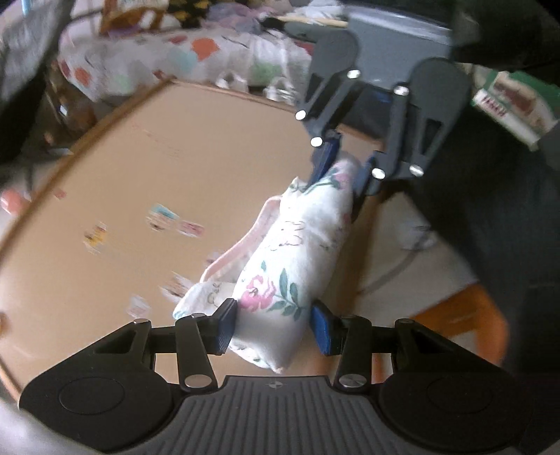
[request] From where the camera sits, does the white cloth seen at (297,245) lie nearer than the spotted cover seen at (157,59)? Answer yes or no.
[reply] yes
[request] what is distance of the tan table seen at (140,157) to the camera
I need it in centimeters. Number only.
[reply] 25.9
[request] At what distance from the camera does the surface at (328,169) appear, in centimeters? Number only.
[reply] 17.9
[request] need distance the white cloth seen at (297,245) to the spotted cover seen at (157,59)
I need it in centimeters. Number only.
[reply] 89.6
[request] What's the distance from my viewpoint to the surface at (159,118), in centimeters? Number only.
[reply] 30.0
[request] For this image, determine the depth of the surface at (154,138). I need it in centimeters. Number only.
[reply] 27.8
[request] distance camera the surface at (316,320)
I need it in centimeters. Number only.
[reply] 13.0
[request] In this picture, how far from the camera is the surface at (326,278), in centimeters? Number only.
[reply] 15.1
